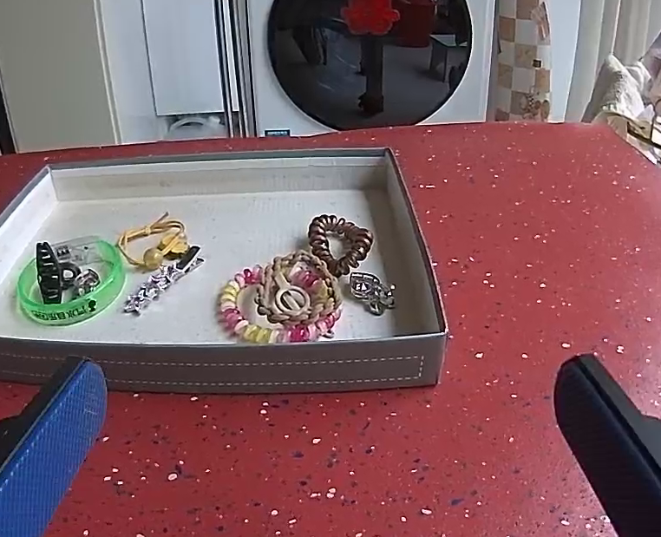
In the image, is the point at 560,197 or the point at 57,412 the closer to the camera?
the point at 57,412

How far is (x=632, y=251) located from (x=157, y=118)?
1251 mm

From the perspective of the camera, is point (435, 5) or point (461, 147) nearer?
point (461, 147)

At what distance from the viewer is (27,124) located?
3.254 ft

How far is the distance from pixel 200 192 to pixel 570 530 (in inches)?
13.93

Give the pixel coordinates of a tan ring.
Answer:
[291, 290]

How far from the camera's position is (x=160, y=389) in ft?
0.85

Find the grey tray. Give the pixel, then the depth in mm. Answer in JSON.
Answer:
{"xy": [187, 368], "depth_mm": 247}

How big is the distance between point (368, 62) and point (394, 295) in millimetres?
1039

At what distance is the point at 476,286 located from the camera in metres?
0.33

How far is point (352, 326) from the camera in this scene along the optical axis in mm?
294

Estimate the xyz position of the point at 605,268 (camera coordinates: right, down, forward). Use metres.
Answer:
(0.189, 0.004, 0.333)

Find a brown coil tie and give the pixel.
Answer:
(339,239)

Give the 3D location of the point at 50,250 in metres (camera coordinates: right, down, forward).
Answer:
(-0.175, -0.008, 0.303)

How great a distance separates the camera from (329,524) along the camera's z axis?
204 mm

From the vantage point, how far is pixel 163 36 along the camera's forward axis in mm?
1191

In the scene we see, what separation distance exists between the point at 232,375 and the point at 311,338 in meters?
0.05

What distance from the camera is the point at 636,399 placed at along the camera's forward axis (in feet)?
0.79

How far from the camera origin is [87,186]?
1.358 ft

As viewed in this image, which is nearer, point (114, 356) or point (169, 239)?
point (114, 356)
